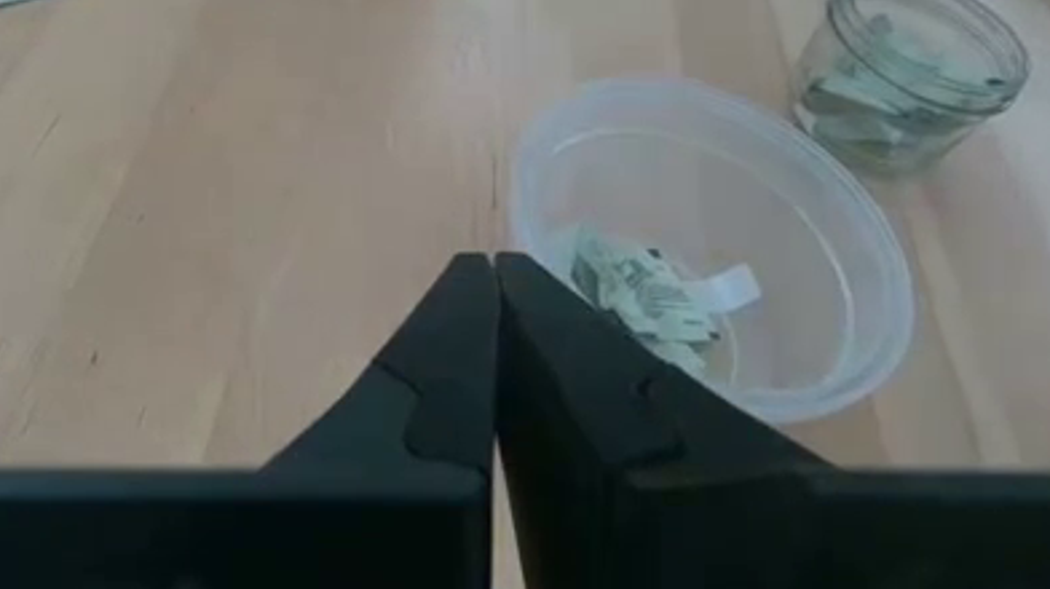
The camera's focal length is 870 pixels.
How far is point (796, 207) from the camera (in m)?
0.255
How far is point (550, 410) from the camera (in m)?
0.076
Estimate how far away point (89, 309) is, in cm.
23.2
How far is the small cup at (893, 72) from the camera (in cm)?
30.5
